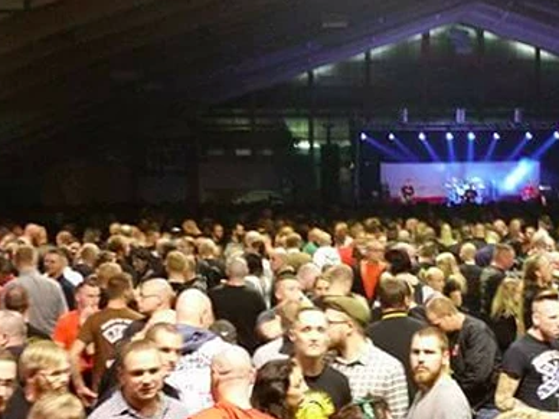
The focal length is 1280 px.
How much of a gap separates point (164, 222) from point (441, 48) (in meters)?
15.5

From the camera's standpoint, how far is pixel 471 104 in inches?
1415

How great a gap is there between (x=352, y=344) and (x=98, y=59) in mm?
19085

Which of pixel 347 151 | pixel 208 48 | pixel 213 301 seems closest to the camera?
pixel 213 301

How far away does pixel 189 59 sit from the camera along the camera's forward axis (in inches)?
1157

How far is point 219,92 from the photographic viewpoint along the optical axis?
36.3 meters

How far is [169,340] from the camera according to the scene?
626cm

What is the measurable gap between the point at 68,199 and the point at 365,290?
1015 inches

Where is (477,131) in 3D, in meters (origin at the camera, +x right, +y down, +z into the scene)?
(5.37, -2.11, 34.47)

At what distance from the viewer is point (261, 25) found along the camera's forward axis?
27491 mm

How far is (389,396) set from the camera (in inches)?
265

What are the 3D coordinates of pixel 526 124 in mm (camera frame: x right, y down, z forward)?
(6680, -2304, 34313)

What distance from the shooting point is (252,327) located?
1006cm

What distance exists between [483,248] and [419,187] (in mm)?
20819

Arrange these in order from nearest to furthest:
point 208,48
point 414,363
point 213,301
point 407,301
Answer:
point 414,363 → point 407,301 → point 213,301 → point 208,48

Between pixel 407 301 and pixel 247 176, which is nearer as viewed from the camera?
pixel 407 301

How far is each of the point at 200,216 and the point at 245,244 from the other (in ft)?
38.3

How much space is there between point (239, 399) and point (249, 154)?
31672 mm

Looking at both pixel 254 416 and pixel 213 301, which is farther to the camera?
pixel 213 301

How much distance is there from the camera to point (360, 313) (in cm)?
805

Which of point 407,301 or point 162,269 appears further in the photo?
point 162,269

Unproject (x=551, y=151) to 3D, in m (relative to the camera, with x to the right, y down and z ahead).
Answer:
(7.52, -1.60, 35.09)

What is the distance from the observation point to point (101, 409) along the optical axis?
5.51m
